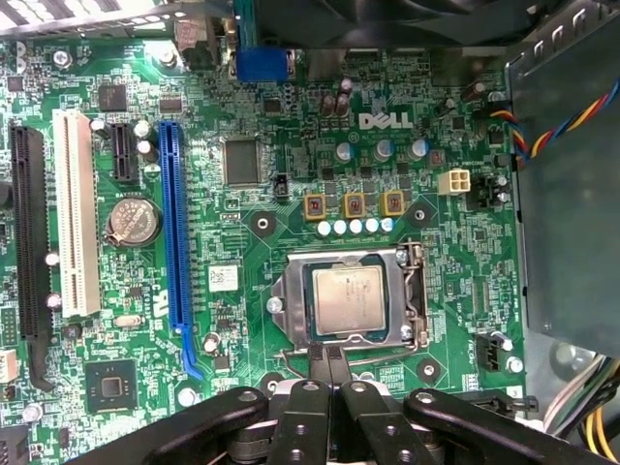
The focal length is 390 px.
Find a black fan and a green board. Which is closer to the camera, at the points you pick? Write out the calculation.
Black fan: at (302, 23), depth ≈ 12.1 cm
Green board: at (470, 246), depth ≈ 18.9 cm
Depths: 12.1 < 18.9
Closer to the camera: black fan
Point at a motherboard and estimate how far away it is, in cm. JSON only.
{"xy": [205, 223], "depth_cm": 17.7}
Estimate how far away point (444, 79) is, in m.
0.188
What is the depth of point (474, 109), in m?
0.190
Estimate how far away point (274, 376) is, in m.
0.178
